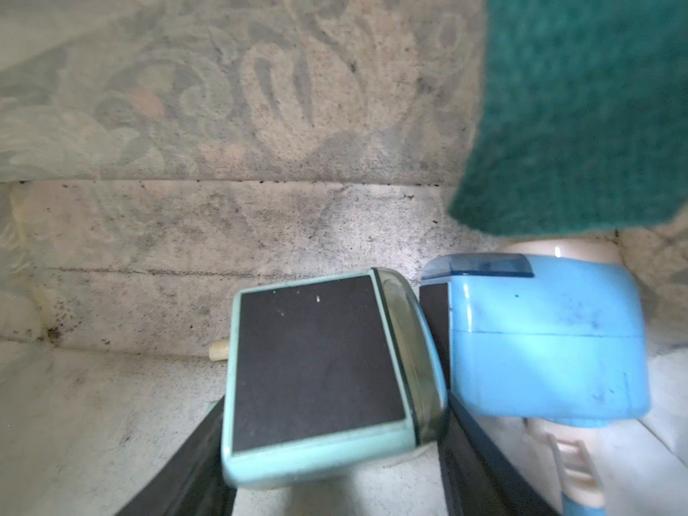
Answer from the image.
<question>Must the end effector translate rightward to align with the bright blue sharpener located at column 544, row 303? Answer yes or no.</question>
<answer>yes</answer>
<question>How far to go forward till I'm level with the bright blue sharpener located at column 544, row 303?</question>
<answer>about 2.3 cm</answer>
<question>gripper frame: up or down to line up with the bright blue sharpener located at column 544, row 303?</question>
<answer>up</answer>
